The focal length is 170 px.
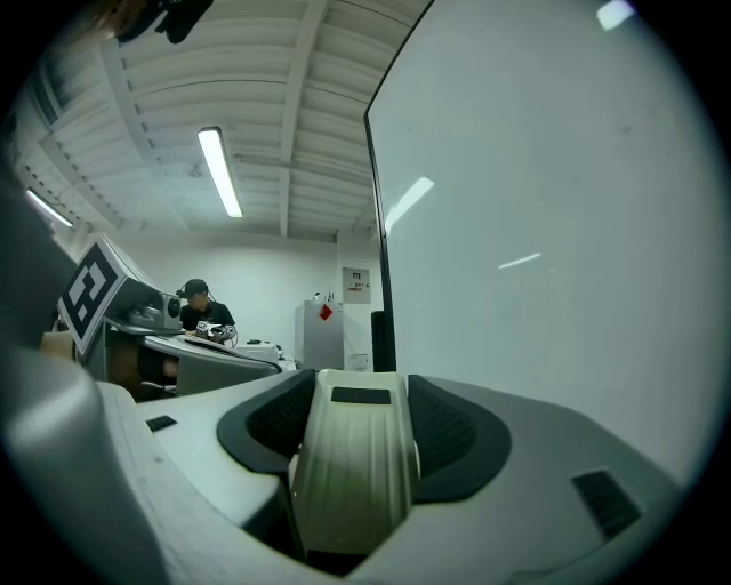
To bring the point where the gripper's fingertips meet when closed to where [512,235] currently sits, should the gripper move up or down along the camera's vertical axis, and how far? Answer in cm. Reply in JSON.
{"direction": "up", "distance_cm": 9.2}

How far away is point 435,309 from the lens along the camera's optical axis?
0.17 metres

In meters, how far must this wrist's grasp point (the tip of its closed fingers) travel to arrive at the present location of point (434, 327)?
0.10

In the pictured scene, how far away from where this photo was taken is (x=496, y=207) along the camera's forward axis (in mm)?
108

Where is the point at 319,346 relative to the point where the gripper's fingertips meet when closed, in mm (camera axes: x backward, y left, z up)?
(-1803, 470, -611)

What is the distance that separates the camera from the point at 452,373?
0.14 meters

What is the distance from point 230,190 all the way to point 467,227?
2134 mm

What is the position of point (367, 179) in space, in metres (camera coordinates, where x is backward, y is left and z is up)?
(-1.910, -0.082, 1.344)

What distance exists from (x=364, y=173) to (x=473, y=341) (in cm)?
219.5

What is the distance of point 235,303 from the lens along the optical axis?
2162mm

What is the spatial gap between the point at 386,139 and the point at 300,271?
2.55 m

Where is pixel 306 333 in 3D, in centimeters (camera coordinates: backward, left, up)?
(-188.6, 61.3, -49.8)

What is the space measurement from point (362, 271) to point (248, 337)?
1.99 meters

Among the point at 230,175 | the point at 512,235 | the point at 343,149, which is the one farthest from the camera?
the point at 343,149

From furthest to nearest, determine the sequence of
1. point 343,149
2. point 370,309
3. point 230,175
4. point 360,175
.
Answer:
point 370,309 > point 360,175 > point 343,149 > point 230,175

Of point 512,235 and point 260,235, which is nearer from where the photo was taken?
point 512,235

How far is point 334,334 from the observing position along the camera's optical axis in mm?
2015

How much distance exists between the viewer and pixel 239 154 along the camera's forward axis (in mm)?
1332

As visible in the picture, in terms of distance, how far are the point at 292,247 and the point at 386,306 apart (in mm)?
2771

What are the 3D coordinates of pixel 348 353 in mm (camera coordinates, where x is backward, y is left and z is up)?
(-2380, 166, -921)

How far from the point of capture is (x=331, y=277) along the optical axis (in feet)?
9.05

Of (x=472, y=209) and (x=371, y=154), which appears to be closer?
(x=472, y=209)

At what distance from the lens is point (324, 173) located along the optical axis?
1.74 meters

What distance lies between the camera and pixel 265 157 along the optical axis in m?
1.44

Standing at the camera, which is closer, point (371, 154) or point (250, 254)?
point (371, 154)

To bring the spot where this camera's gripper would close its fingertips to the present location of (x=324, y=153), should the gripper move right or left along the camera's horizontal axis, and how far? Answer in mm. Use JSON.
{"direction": "left", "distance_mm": 367}

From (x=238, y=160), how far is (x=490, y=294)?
2.36m
